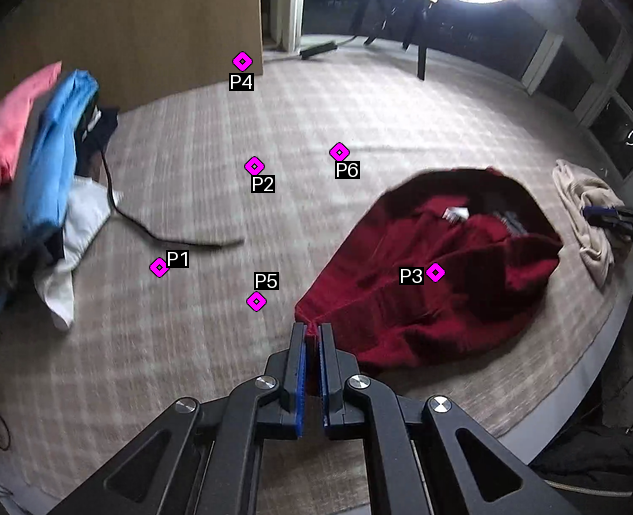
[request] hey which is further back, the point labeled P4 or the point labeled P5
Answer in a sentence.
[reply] Depth comparison of the point labeled P4 and the point labeled P5: the farther is the point labeled P4.
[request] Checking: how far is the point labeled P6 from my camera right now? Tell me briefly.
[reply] The point labeled P6 sits 10.8 inches from the camera.
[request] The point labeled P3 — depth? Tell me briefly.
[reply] The point labeled P3 sits 6.4 inches from the camera.
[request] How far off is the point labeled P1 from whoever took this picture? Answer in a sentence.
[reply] Along the camera's viewing axis, the point labeled P1 is 7.9 inches out.
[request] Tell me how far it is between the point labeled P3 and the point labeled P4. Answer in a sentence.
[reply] The direct distance between the point labeled P3 and the point labeled P4 works out to 16.3 inches.
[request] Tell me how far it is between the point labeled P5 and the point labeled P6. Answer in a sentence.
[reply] The point labeled P5 and the point labeled P6 sit about 7.2 inches from each other.
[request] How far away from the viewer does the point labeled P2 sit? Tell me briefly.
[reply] The point labeled P2 sits 10.0 inches from the camera.
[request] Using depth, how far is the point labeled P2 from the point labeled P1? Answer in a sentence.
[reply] Measured in 3D, the distance from the point labeled P2 to the point labeled P1 is 5.4 inches.
